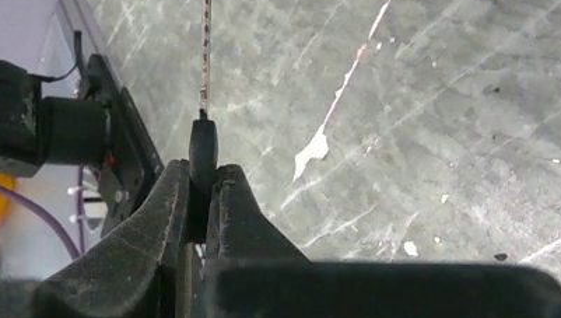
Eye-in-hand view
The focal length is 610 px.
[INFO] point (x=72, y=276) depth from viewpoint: 78 millimetres.
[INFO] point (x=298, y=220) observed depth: 343 millimetres.
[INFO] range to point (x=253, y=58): 388 millimetres.
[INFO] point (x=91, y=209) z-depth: 584 millimetres.
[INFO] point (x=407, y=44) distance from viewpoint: 284 millimetres.
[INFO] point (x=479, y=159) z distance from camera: 252 millimetres.
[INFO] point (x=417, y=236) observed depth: 275 millimetres.
